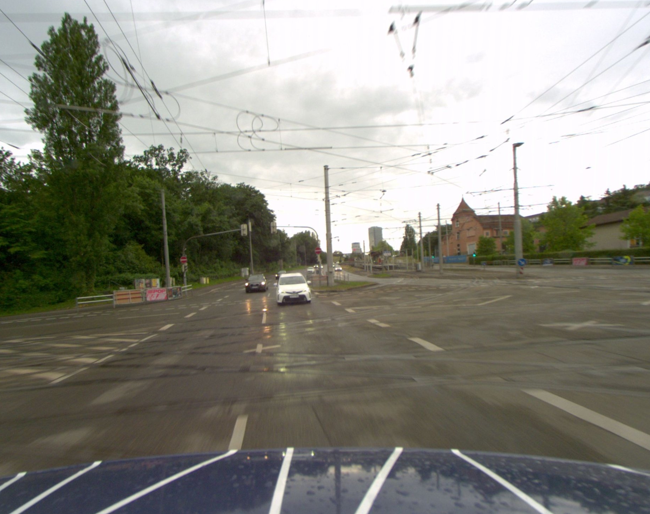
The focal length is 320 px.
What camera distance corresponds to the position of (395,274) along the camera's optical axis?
18.3m

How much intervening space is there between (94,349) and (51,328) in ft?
22.5

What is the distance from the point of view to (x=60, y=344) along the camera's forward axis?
333 inches

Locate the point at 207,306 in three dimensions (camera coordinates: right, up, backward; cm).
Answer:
(-683, -286, -1762)

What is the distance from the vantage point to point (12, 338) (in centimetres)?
996

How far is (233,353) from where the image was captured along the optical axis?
695 cm

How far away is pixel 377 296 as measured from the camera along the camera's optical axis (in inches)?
384

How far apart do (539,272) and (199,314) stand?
624 inches

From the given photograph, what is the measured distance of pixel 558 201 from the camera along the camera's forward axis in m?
53.3

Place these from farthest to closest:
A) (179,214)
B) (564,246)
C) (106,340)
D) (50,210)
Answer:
(564,246), (179,214), (50,210), (106,340)

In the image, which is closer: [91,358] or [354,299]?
[91,358]

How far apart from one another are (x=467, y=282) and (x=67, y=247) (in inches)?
1060

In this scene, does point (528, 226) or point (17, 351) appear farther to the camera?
point (528, 226)

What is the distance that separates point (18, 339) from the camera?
9580 mm

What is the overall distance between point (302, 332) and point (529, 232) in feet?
214

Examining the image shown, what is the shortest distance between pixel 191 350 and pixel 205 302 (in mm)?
13959

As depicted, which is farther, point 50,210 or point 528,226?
point 528,226

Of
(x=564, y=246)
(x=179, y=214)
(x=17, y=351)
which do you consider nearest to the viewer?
(x=17, y=351)

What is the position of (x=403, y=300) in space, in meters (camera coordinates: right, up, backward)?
(2.01, -1.17, -8.72)

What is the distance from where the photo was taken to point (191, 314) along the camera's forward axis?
1447 centimetres

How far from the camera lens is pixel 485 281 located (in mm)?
12997

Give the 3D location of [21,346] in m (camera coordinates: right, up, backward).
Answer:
(-9.22, -2.66, -8.58)

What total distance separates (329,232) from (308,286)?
13998 mm
